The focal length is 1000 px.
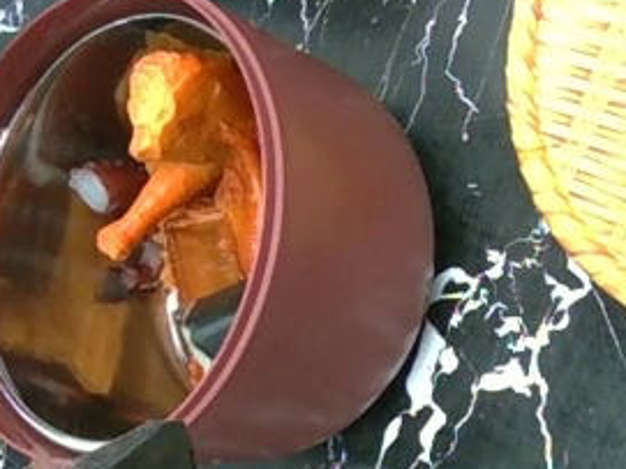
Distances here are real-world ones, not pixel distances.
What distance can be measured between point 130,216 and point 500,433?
0.463 ft

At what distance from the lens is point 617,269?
0.908 feet

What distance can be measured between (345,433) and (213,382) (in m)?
0.101

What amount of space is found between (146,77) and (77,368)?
0.105 meters

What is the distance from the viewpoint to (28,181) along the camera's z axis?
0.364 metres

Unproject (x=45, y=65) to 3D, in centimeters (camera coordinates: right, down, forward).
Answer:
(-8.3, -5.3, 34.8)

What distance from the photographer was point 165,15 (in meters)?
0.318

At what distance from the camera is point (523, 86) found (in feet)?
1.008

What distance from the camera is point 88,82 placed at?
352mm

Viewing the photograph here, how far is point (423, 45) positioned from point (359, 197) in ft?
0.312

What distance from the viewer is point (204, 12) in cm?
29.4

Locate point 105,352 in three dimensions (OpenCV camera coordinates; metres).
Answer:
(-0.072, 0.043, 0.377)

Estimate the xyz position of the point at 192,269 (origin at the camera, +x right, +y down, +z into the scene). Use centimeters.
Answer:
(-4.0, 1.3, 36.1)

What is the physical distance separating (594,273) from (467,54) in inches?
4.15

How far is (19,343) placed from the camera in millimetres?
352

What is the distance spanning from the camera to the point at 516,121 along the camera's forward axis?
30.5 centimetres

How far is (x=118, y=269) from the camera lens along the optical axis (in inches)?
15.47
